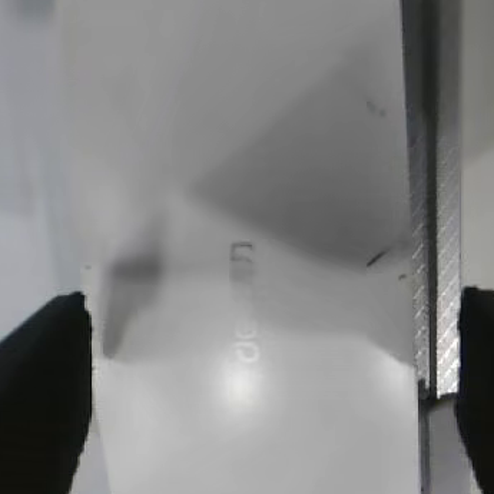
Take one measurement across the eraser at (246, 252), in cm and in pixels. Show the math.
Real size ≈ 5.8 cm
Opposite edges: (91, 270), (410, 234)
Size in pixels = √((410 - 91)² + (270 - 234)²) = 321 px
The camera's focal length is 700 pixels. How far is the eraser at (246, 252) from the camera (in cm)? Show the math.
Distance from the camera = focal length × real size / size in pixels = 700 × 5.8 / 321 = 12.6 cm
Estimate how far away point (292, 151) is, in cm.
12.3
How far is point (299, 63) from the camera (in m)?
0.122
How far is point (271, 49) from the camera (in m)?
0.122
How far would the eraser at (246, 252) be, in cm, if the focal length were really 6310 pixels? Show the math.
Distance from the camera = focal length × real size / size in pixels = 6310 × 5.8 / 321 = 114.0 cm
